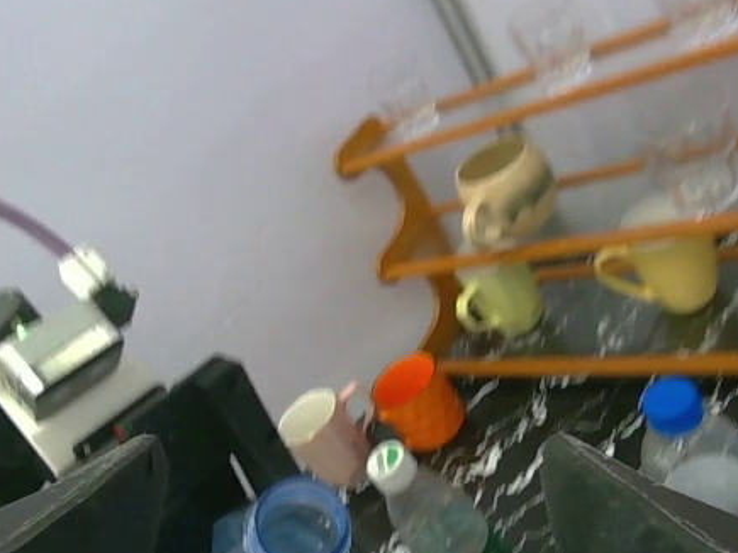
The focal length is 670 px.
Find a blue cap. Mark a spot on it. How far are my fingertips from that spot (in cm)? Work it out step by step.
Where the fingertips would meet: at (348, 441), depth ≈ 14.9 cm
Blue cap: at (672, 402), depth ≈ 37.0 cm
Forward = object depth − fingertip depth = 37.0 − 14.9 = 22.1 cm
Right of the fingertips ≈ 17.9 cm
Down from the fingertips ≈ 0.7 cm
Total distance = √(forward² + right² + down²) = √(22.1² + 17.9² + 0.7²) = 28.4 cm
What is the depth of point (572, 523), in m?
0.126
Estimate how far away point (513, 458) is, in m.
0.724
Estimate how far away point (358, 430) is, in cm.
81.8
